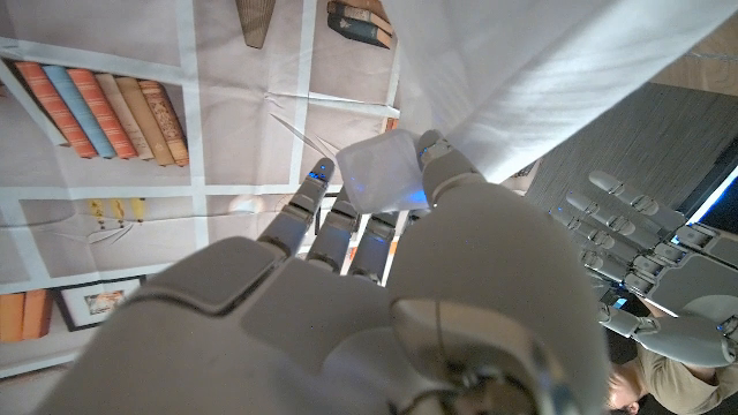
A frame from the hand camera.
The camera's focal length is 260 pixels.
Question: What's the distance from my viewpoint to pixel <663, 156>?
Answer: 1.263 metres.

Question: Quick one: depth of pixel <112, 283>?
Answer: 0.419 metres.

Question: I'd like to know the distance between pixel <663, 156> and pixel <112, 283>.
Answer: 2.071 metres.

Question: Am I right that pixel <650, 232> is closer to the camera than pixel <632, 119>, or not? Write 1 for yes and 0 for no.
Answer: 1

